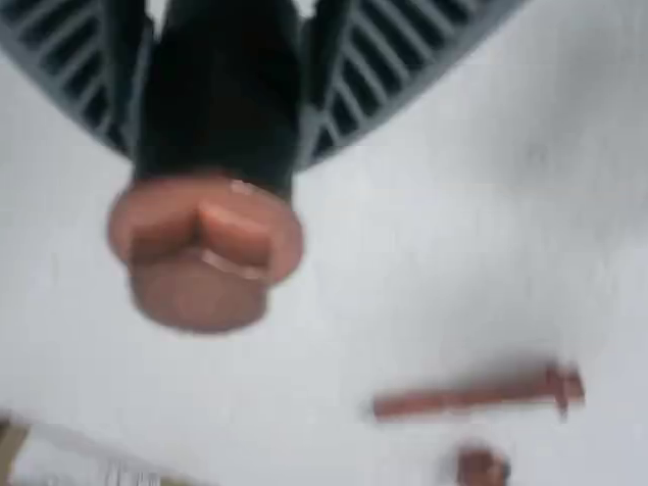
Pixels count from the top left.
Say the depth of the spot at (532,404).
A. 49.5 centimeters B. 26.2 centimeters
B.
Could you estimate how far the spot at (409,407) is from the camera?
A. 15.9 centimeters B. 9.3 centimeters C. 27.1 centimeters D. 46.2 centimeters
C.
The spot at (141,453) is how far from the camera?
A. 29.1 centimeters B. 43.7 centimeters C. 65.7 centimeters
A.
What distance is the spot at (123,466) from the camera at?
A. 59.6 centimeters B. 28.9 centimeters C. 20.1 centimeters D. 41.5 centimeters
B.
Tell me if the spot at (483,388) is nearer to the camera than 40 centimeters.
A. No B. Yes
B.
From this vantage point, how far off is the spot at (493,416)?
A. 26.4 centimeters B. 44.6 centimeters C. 75.3 centimeters
A.
From this vantage point, how far off is the spot at (645,448)?
A. 226.0 centimeters B. 51.4 centimeters C. 24.5 centimeters D. 107.8 centimeters
C.
